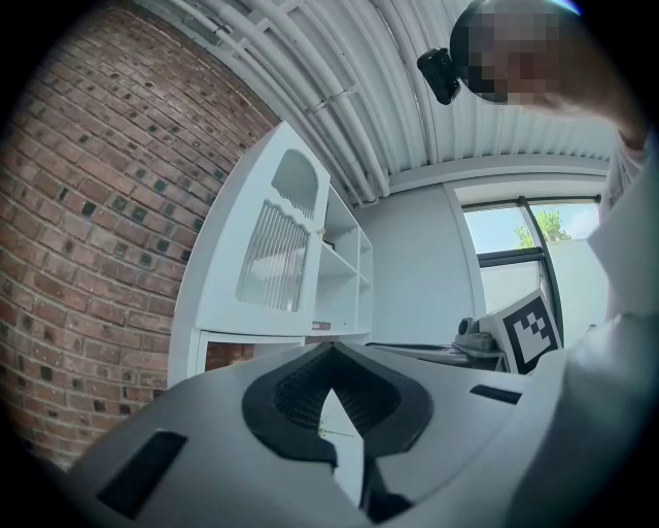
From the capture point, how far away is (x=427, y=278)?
119.7 cm

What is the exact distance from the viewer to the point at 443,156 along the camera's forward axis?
1.263 meters

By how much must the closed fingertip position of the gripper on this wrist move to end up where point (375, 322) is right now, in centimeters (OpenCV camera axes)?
(39.1, 45.3, 118.7)

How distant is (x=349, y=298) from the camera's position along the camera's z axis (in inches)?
32.73

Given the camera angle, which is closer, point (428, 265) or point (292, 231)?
point (292, 231)

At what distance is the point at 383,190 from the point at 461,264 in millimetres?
976

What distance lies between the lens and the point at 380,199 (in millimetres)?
1695

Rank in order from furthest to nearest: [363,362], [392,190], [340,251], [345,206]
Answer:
[392,190]
[340,251]
[345,206]
[363,362]

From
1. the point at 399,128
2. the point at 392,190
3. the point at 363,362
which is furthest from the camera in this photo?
the point at 392,190

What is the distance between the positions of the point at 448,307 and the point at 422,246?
57.6cm

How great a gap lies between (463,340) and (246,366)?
0.199 m

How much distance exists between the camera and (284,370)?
6.8 centimetres

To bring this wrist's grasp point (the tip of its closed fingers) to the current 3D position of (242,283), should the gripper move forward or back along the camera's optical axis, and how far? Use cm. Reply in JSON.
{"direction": "forward", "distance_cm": 17.5}

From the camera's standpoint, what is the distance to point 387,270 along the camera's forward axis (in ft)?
4.584

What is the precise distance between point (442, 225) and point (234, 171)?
1619 millimetres

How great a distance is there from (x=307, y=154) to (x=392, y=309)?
49.94 inches

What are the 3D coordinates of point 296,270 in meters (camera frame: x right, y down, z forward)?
(-0.093, 0.016, 0.420)

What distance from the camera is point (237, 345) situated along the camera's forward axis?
52.8cm

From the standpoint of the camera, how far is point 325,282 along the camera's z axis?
36.51 inches

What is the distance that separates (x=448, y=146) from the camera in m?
1.157

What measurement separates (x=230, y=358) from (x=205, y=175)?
727mm

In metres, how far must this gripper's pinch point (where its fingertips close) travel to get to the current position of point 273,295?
0.277

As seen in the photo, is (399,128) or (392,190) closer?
(399,128)

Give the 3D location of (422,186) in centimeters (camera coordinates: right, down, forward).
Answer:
(100.8, -86.0, 144.3)

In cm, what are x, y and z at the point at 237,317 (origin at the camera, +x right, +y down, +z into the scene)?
(-17.5, 9.8, 26.0)

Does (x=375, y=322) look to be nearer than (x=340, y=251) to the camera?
No

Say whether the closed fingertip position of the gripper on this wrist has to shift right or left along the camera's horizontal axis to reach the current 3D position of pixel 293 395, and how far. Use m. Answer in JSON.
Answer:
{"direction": "left", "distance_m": 0.026}
